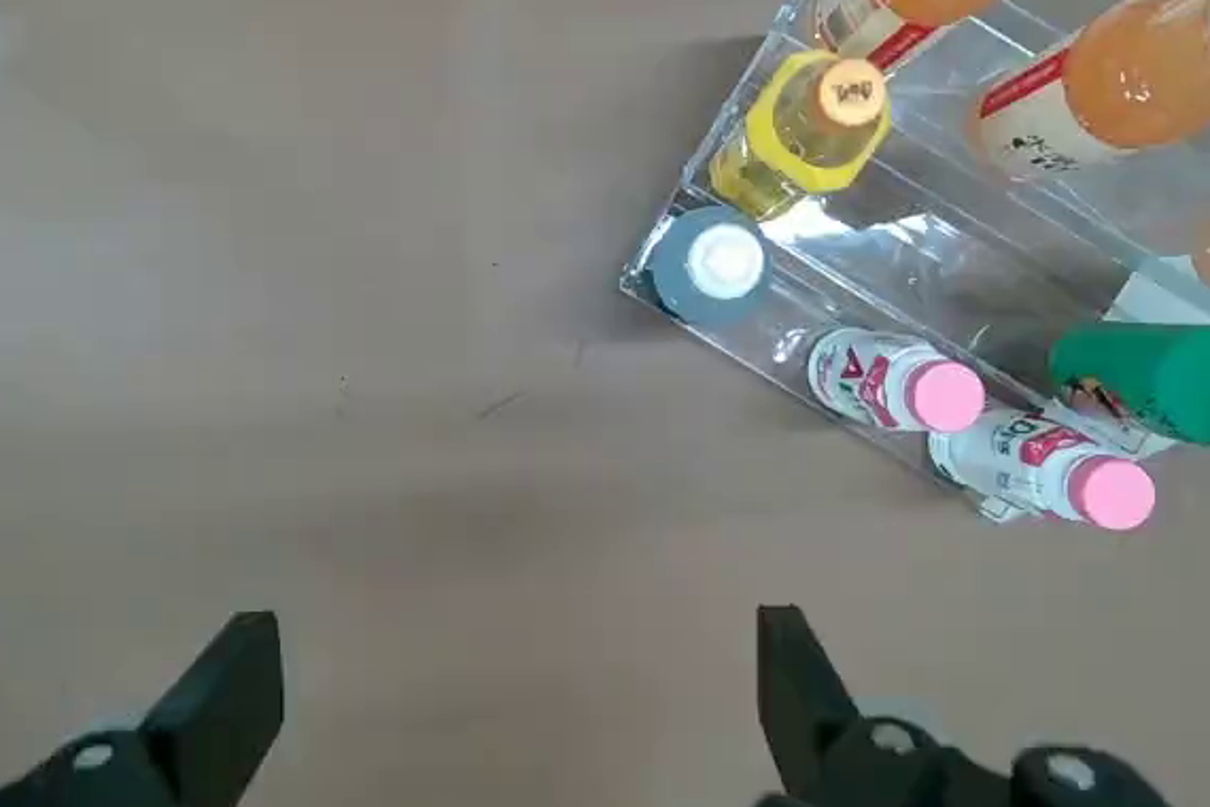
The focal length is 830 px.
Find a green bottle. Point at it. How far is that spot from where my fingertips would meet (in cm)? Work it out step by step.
Where the fingertips would meet: pixel (526, 614), depth ~ 15.6 cm
Green bottle: pixel (1179, 376), depth ~ 43.1 cm
Forward = object depth - fingertip depth = 43.1 - 15.6 = 27.5 cm
Right of the fingertips ~ 33.0 cm
Down from the fingertips ~ -2.8 cm
Total distance = sqrt(forward**2 + right**2 + down**2) = sqrt(27.5**2 + 33.0**2 + (-2.8)**2) = 43.0 cm
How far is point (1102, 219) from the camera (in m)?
0.45
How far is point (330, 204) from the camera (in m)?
0.66
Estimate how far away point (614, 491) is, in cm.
66.1
